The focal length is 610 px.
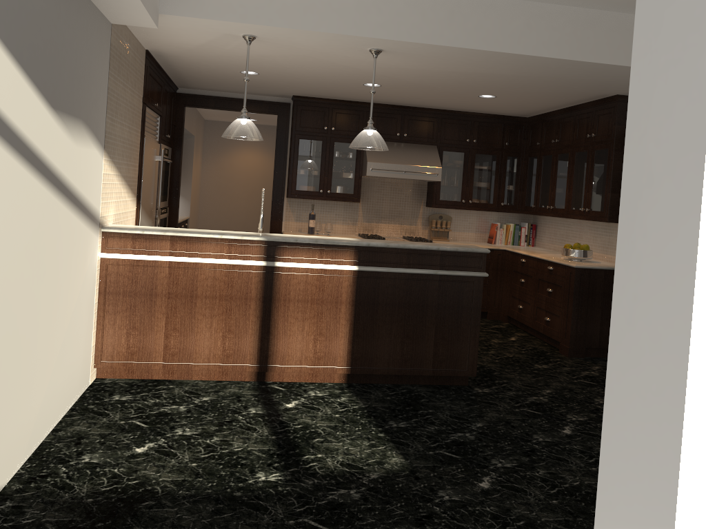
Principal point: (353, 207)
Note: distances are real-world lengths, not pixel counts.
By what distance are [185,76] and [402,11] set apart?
304 cm

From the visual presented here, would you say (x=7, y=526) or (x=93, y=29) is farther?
(x=93, y=29)

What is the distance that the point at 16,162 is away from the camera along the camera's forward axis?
267cm

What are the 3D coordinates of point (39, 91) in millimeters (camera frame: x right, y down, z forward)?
(-1490, -548, 2894)

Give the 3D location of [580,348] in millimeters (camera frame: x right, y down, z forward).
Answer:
(2218, 1386, 5942)

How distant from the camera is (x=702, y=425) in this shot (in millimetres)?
704

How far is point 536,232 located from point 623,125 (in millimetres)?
2443

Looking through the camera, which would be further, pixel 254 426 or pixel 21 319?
pixel 254 426

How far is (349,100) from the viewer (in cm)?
749

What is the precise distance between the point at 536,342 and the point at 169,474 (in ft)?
14.7

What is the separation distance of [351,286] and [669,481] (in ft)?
12.7

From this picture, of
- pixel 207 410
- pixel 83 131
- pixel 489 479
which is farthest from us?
pixel 207 410

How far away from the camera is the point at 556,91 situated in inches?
237

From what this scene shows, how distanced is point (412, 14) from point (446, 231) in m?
3.95

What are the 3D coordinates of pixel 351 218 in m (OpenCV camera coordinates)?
(-0.02, 0.15, 7.88)

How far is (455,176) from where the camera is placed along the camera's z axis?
7.78 metres

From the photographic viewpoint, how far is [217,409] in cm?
392

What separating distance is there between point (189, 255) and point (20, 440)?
1.67 meters

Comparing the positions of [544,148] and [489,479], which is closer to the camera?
[489,479]

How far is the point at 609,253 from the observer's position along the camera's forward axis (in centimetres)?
644

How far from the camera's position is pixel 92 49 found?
3.72 metres

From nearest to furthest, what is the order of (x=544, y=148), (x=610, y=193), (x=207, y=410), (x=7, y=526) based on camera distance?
(x=7, y=526) < (x=207, y=410) < (x=610, y=193) < (x=544, y=148)

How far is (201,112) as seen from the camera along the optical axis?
991 cm
